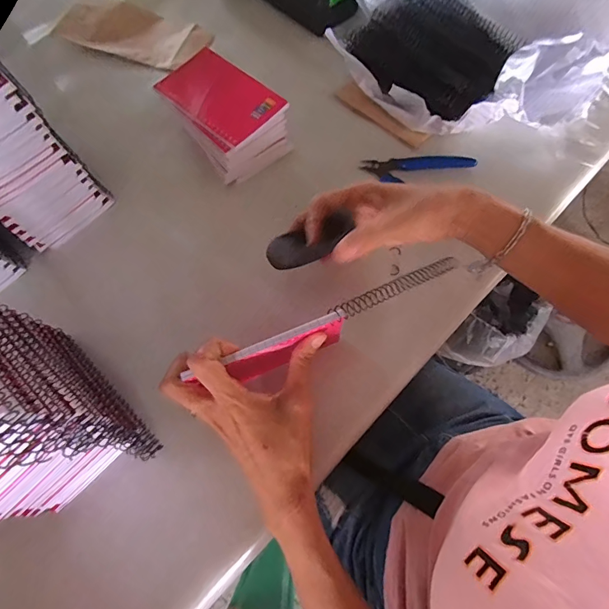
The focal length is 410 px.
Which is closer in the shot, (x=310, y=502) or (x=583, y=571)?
(x=583, y=571)

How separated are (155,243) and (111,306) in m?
0.082

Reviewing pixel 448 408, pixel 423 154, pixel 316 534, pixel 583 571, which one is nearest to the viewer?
pixel 583 571

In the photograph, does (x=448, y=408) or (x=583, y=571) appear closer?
(x=583, y=571)

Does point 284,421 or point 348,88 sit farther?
point 348,88

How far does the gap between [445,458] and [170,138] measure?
1.517 feet

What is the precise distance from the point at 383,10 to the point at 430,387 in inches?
18.45

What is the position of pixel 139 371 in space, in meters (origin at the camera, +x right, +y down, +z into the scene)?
(-0.154, 0.063, 0.380)

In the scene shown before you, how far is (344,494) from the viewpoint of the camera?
512 millimetres

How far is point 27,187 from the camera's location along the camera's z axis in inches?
14.91

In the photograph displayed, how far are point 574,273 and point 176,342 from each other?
36.6cm

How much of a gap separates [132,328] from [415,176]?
1.110 ft

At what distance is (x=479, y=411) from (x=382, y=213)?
32.5cm

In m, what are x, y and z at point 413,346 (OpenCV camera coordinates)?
(0.108, 0.042, 0.399)

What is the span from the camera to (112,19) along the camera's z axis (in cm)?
53.3

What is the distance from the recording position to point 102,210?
1.461 ft

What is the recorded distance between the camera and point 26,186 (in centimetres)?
37.7

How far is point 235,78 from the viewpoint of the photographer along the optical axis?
45.1 cm

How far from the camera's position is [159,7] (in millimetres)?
547

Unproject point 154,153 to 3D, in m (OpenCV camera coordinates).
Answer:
(-0.173, -0.173, 0.474)

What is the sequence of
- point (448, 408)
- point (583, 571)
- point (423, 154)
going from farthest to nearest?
point (448, 408)
point (423, 154)
point (583, 571)

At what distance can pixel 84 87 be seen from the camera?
50.0 cm

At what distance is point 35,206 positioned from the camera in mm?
394
